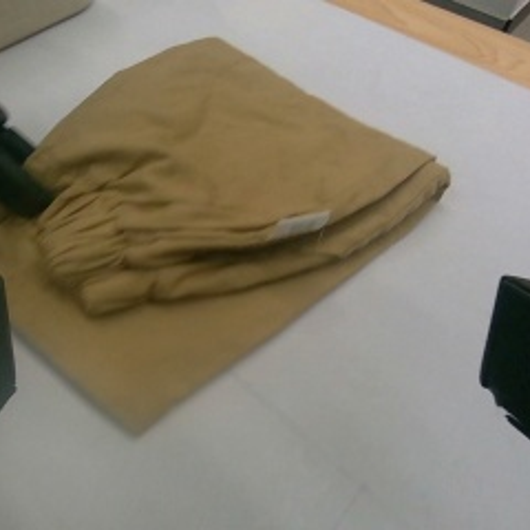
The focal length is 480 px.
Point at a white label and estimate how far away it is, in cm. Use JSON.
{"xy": [305, 224], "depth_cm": 23.1}
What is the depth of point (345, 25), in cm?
38.4
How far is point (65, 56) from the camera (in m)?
0.359
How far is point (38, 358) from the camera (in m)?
0.223
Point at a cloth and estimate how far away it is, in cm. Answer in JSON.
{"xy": [237, 193], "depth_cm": 25.1}
